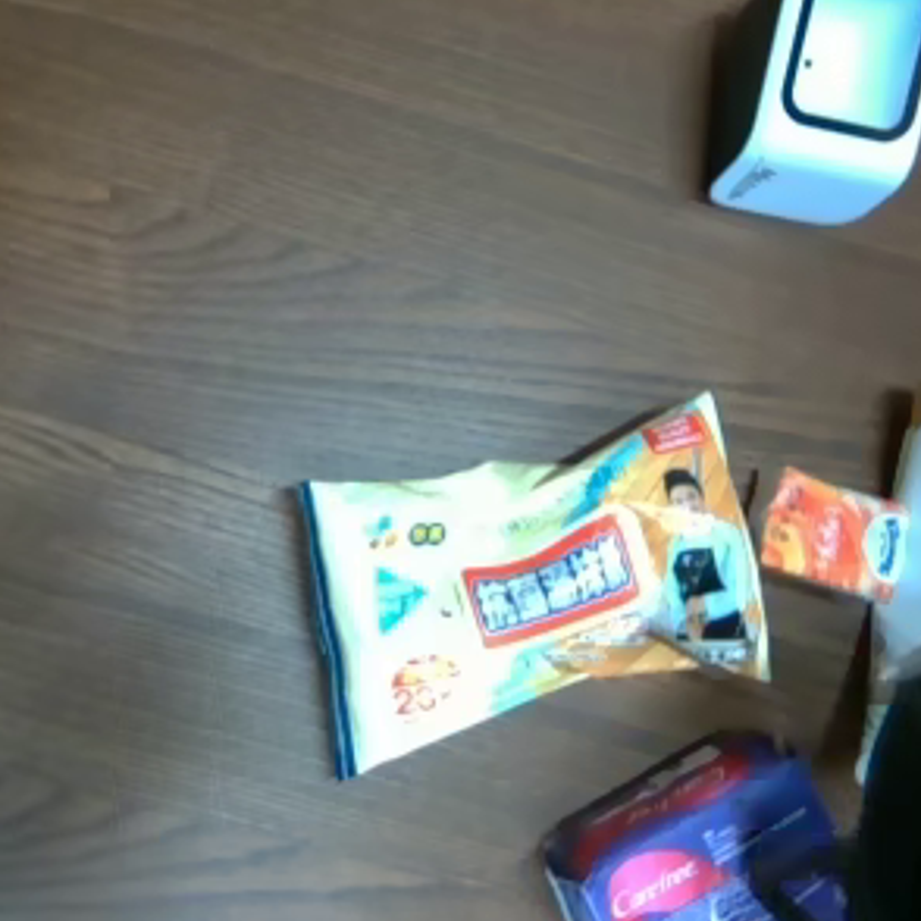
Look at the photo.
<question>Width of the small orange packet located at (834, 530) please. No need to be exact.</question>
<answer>Roughly 5 cm</answer>
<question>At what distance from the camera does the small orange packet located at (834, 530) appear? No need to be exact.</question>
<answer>Roughly 51 cm</answer>
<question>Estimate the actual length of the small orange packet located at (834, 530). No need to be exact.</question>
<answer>Roughly 8 cm</answer>
